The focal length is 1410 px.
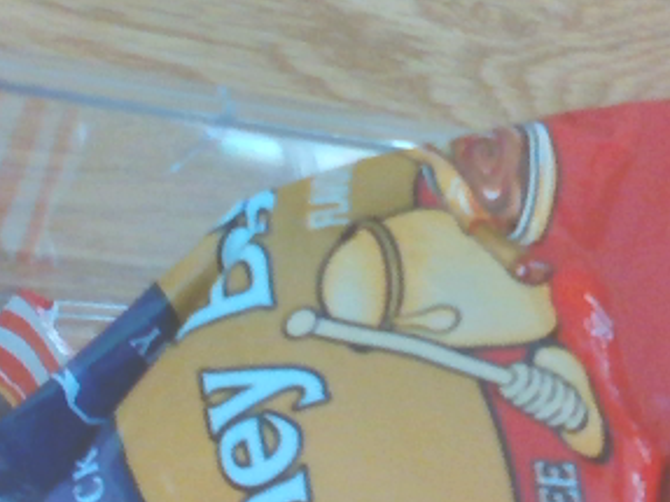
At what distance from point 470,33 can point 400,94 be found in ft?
0.093

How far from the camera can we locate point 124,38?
276 mm

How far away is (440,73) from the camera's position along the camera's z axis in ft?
1.045

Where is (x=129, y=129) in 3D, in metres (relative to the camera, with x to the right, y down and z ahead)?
(-0.040, -0.024, 0.273)

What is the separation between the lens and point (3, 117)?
26.0 centimetres

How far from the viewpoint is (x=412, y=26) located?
0.317m

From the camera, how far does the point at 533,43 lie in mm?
337

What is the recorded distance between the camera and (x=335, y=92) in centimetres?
30.1

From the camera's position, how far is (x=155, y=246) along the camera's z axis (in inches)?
10.66

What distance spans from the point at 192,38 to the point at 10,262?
0.062m

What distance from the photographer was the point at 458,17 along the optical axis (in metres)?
0.325

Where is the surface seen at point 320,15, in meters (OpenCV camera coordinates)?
(-0.003, -0.051, 0.304)

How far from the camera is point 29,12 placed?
0.873ft

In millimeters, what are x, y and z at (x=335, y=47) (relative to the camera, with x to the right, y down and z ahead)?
(0, -44, 304)
